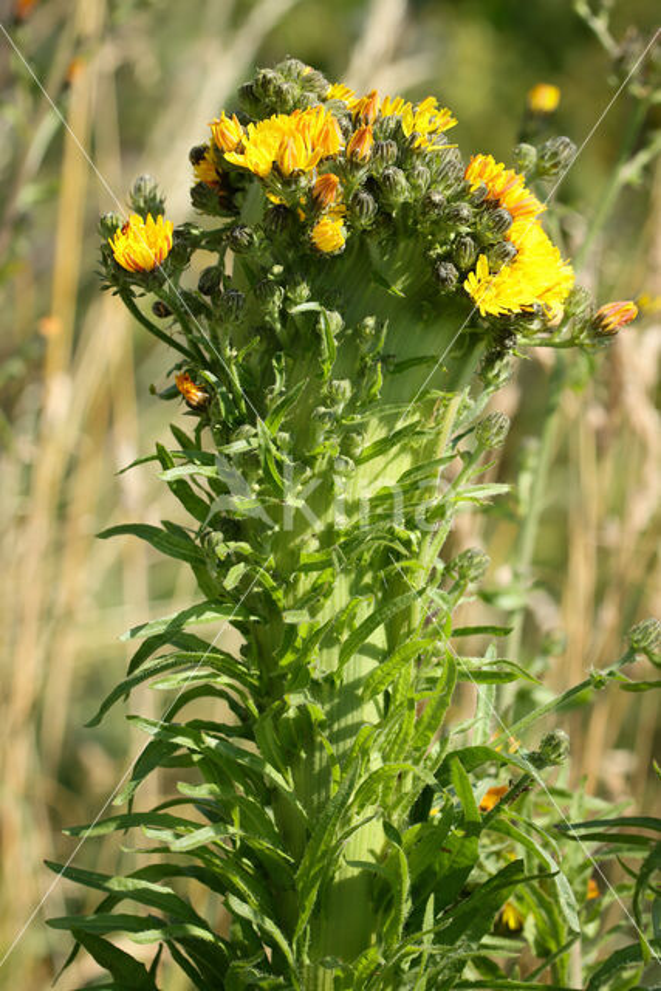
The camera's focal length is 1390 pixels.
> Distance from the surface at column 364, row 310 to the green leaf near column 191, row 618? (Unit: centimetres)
~13.0 cm
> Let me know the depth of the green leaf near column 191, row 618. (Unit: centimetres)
I'd say 49.2 cm.
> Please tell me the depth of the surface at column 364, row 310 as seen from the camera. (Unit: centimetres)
51.6 cm, roughly.
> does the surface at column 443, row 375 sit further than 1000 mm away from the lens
no
